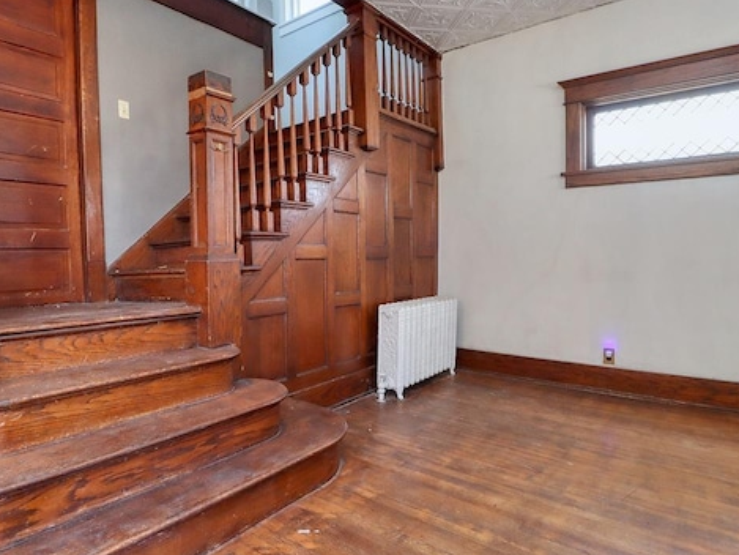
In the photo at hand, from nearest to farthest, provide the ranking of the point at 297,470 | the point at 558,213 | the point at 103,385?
the point at 103,385 → the point at 297,470 → the point at 558,213

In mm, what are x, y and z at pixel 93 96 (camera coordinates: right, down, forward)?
(-1700, -1109, 2870)

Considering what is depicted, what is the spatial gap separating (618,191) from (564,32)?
128 centimetres

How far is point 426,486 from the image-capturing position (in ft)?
6.95

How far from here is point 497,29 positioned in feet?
12.7

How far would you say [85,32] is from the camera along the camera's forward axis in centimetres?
282

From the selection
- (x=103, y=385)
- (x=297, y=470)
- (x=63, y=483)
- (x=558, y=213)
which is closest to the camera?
(x=63, y=483)

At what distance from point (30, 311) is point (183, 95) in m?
1.89

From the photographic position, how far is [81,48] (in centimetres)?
281

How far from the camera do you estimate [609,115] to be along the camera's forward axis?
3599 millimetres

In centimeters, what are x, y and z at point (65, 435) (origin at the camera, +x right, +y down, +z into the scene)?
(-104, 54, 158)

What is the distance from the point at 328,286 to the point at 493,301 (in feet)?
5.13

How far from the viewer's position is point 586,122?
3.65 m

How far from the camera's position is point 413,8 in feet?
11.5

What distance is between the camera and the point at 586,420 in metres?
3.00

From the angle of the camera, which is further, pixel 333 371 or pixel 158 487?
pixel 333 371

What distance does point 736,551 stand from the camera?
168 centimetres

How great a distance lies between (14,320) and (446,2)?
3.30m

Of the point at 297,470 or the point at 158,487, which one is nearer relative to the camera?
the point at 158,487

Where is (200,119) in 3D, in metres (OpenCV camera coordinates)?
(-0.79, -0.74, 2.20)

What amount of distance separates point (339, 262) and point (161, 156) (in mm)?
1450

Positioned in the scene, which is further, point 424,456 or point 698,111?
point 698,111

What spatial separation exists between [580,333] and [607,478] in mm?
1638
